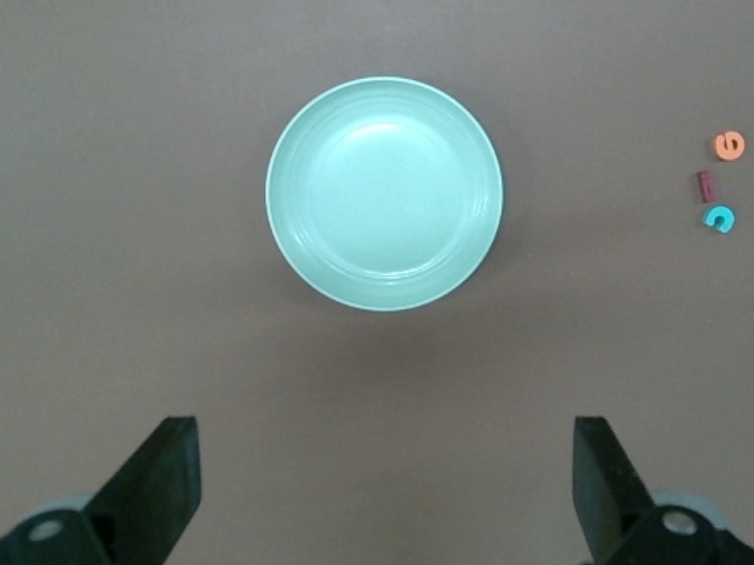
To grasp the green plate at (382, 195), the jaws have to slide left.
